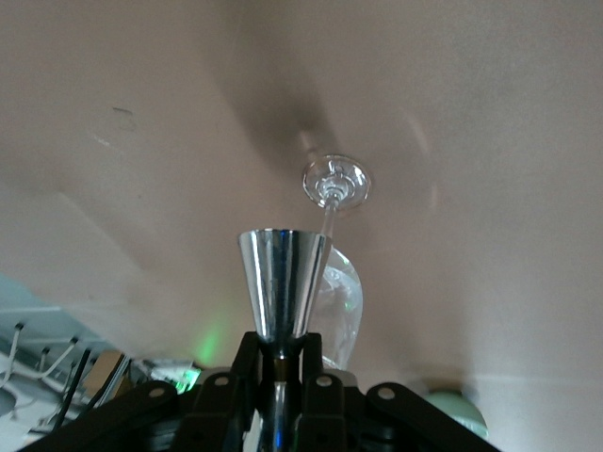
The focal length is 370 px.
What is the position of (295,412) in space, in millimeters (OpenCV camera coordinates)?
(-3, 67, 133)

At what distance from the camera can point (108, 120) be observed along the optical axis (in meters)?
0.368

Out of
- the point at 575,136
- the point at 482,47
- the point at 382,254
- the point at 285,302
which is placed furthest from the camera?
the point at 382,254

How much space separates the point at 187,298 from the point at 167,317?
10.5 centimetres

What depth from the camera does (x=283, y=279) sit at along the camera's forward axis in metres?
0.137

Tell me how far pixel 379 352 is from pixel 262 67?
502 millimetres

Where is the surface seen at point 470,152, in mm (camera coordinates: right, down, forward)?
(145, -68, 317)

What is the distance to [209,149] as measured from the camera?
37.2 cm

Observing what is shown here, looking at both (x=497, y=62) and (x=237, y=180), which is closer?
(x=497, y=62)

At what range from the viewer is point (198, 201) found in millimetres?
433

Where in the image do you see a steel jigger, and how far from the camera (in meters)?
(281, 282), 0.137 meters

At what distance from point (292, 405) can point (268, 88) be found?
0.257 meters

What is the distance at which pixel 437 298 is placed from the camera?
1.582 feet

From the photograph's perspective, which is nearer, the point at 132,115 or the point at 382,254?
the point at 132,115

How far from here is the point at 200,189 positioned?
0.418 metres

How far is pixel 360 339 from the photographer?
0.604 metres

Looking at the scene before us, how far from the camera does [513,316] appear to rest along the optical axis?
478mm

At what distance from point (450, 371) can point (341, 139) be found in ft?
1.610
